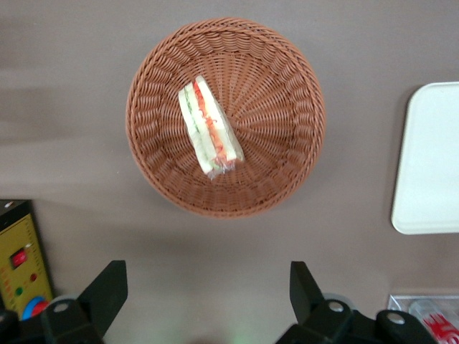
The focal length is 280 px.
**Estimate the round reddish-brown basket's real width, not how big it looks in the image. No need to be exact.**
About 289 millimeters.

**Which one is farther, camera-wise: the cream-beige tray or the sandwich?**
Probably the cream-beige tray.

